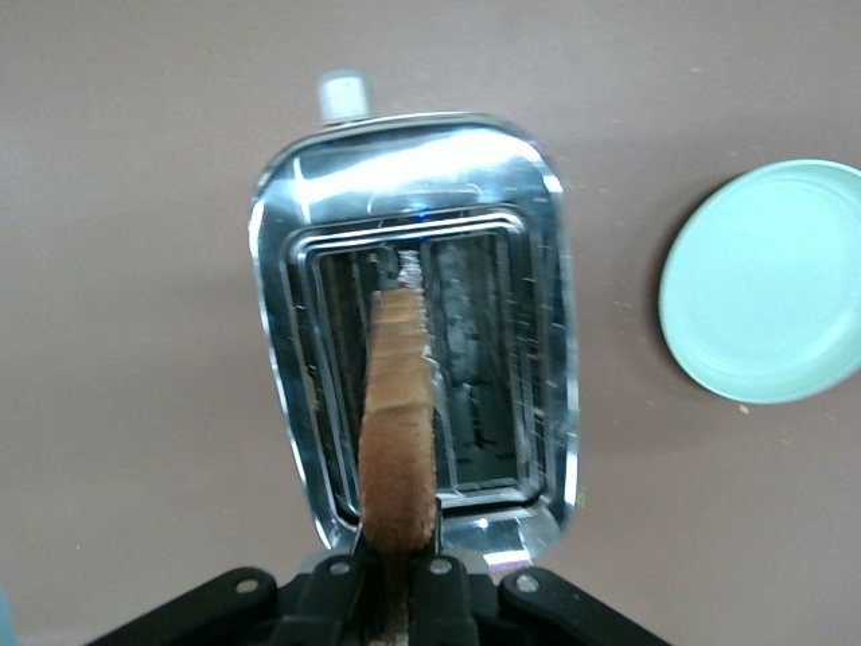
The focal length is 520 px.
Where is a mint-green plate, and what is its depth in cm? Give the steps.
Pixel: (760, 283)
Opposite edges: (760, 168), (760, 401)
Apparent span = 401 - 168 = 233 px
Real span: about 19.6 cm
Distance = focal length * real span / apparent span = 520 * 19.6 / 233 = 43.7 cm
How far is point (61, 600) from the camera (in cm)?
51.9
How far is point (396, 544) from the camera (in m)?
0.126
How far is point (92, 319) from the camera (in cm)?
43.8
